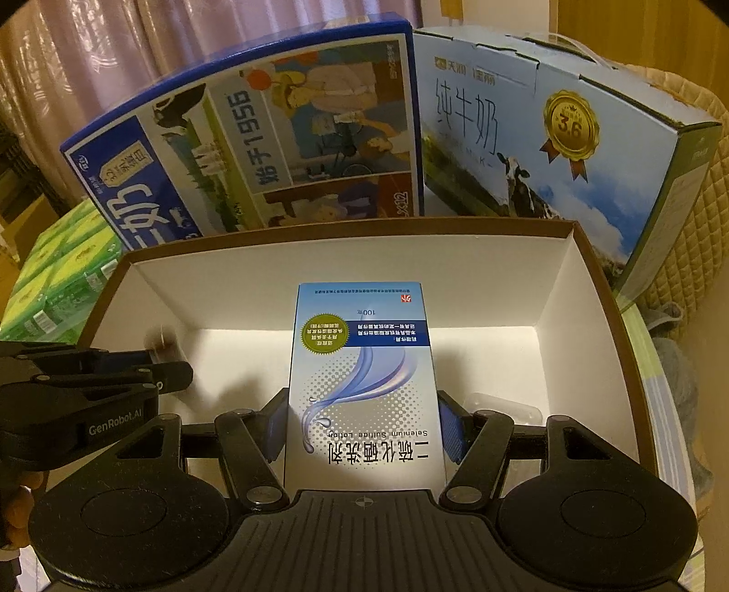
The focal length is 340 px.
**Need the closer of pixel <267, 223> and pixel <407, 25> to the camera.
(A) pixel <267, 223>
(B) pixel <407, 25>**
B

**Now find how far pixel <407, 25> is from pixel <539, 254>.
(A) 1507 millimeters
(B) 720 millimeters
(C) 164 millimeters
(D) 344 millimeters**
C

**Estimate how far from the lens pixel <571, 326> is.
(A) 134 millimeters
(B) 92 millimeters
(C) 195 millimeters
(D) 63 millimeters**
C

